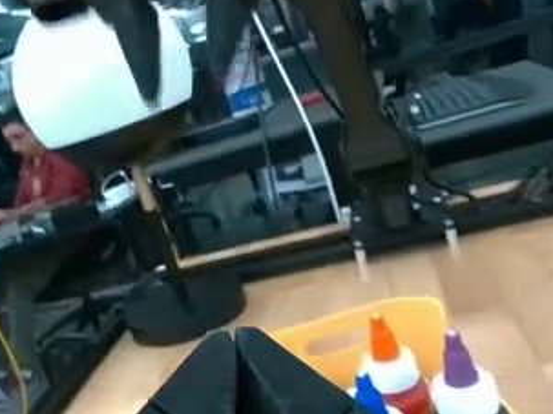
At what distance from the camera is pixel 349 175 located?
2.386 ft

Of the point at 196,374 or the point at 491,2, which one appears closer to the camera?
the point at 196,374

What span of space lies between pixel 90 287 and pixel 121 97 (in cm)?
237.2

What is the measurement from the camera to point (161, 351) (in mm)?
653

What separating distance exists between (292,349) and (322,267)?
35.7 cm

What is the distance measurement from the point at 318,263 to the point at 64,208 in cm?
147.0

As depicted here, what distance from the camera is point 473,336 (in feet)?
1.704

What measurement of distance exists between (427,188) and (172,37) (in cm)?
37.6

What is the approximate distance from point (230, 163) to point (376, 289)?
1.736 ft

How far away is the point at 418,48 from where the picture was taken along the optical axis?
133.16 inches

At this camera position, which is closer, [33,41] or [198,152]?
[33,41]

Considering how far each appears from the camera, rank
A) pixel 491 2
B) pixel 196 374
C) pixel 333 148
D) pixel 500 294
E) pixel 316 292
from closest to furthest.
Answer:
pixel 196 374 → pixel 500 294 → pixel 316 292 → pixel 333 148 → pixel 491 2

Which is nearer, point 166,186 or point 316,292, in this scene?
point 316,292

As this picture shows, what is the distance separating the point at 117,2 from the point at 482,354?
38.4cm

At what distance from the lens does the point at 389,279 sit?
26.93 inches

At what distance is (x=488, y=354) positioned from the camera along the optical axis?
1.603 ft

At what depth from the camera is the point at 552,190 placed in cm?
76.6

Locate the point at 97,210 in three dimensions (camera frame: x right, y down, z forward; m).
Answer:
(-0.607, 0.011, 1.943)

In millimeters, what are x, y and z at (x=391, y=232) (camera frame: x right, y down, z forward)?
(138, 33, 762)

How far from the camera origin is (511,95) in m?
1.192

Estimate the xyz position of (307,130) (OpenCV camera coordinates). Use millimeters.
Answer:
(50, -133, 1073)

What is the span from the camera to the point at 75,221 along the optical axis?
1.956m

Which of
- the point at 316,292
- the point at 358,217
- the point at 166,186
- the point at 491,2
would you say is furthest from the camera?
the point at 491,2
